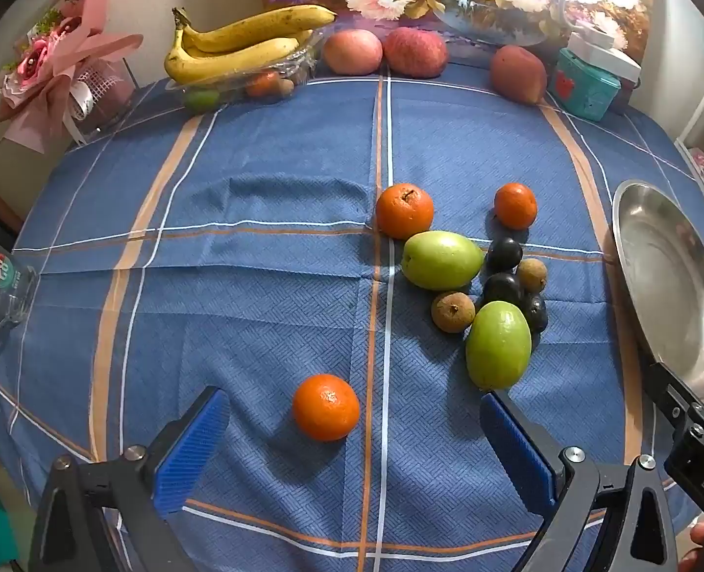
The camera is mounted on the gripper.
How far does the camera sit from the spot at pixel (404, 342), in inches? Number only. 7
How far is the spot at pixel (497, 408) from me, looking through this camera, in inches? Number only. 3
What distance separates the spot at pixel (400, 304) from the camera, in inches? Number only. 8
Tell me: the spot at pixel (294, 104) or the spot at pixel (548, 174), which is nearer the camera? spot at pixel (548, 174)
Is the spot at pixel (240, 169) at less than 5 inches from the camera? Nope.
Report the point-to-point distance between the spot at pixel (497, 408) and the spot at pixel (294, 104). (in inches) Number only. 13
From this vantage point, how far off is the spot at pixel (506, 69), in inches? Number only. 10
